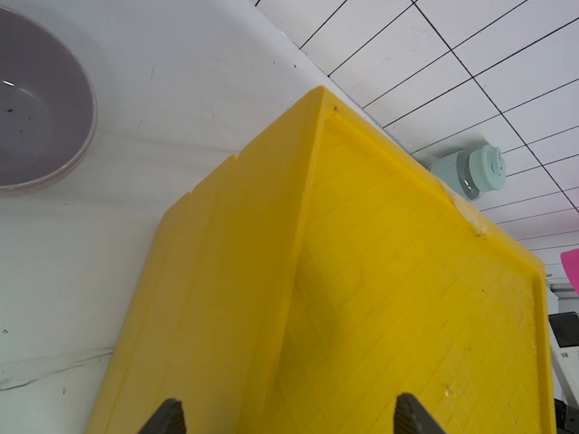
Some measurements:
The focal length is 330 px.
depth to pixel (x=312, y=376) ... 0.107 m
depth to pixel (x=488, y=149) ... 0.506 m
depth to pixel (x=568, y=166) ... 0.533 m
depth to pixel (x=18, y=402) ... 0.224 m
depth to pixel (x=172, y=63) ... 0.340 m
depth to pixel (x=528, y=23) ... 0.383 m
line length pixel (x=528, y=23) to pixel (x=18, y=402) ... 0.578 m
